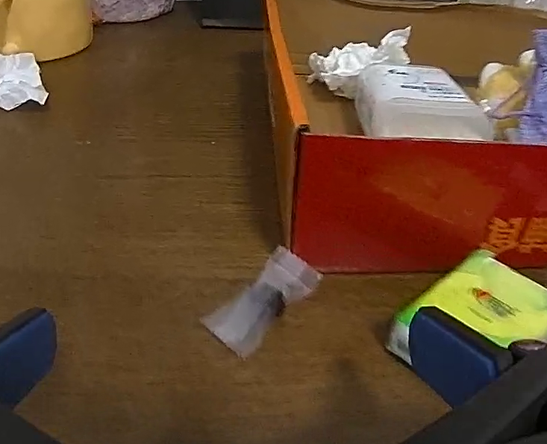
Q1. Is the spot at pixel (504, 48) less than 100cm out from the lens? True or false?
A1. true

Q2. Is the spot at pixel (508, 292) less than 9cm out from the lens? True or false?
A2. false

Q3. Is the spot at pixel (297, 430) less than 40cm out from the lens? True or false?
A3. true

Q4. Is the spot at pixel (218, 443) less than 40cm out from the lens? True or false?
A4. true

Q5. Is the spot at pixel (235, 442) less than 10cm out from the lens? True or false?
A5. false

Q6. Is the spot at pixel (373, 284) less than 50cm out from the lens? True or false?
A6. true

